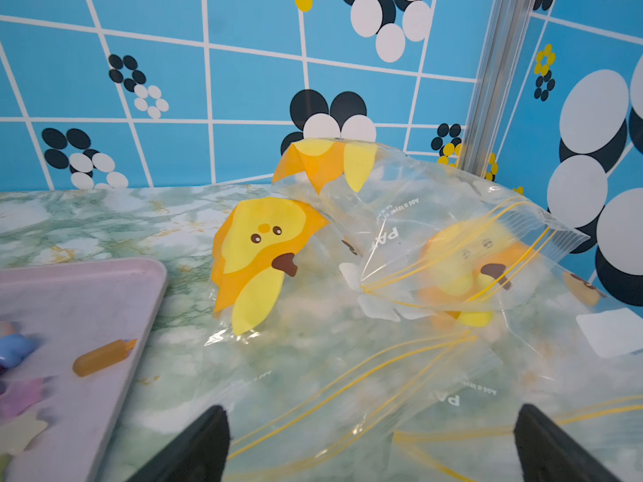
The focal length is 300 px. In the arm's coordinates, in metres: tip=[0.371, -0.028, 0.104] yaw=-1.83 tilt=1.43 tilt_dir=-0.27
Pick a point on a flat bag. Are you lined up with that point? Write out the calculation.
Flat bag: pixel (381, 383)
Where the gripper would land if it went straight down: below the picture
Error right in the picture ~ 0.017 m
Error up in the picture ~ 0.072 m
Picture right, in the arm's axes = (cos(yaw), sin(yaw)) = (cos(-1.83), sin(-1.83)) = (-0.256, -0.967)
Picture up, in the arm's axes = (-sin(yaw), cos(yaw)) = (0.967, -0.256)
Move = error right * picture right + error up * picture up = 0.017 * (-0.256, -0.967) + 0.072 * (0.967, -0.256) = (0.065, -0.035) m
Target = tip + move = (0.371, -0.028) + (0.065, -0.035) = (0.436, -0.063) m
Distance to move = sqrt(0.065**2 + (-0.035)**2) = 0.074 m
Lined up (within 0.02 m)? 0.074 >= 0.02, so no
